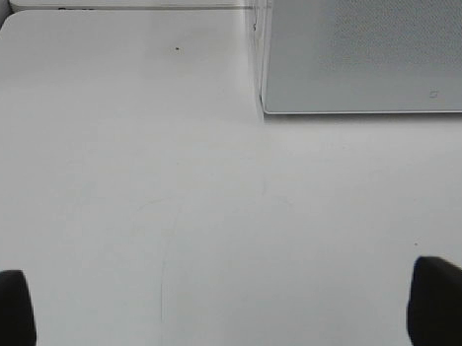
1. fingers -> the microwave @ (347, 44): lateral, vertical, depth, in cm? Just the number. Count left and up and forward as positive.
-12.4, 3.8, 37.6
